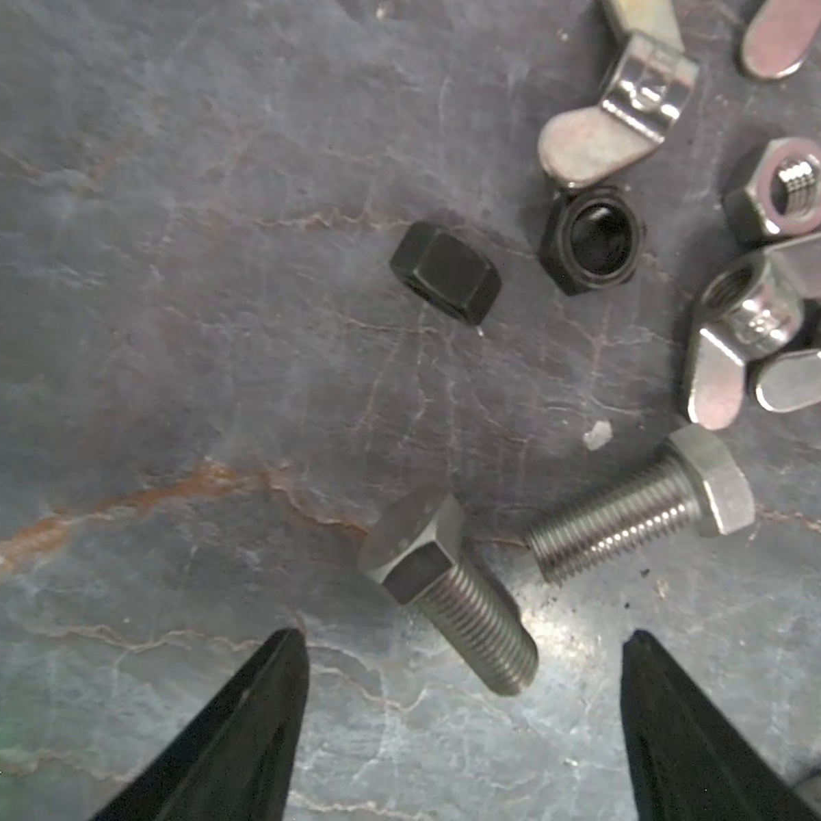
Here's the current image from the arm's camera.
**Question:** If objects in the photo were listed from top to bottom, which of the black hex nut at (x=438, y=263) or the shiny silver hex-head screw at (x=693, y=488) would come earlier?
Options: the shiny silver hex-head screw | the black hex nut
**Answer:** the black hex nut

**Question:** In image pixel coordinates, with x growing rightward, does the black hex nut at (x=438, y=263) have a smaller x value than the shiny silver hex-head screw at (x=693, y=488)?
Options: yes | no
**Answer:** yes

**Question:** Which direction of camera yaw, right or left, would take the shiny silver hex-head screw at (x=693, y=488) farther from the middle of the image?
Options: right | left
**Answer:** left

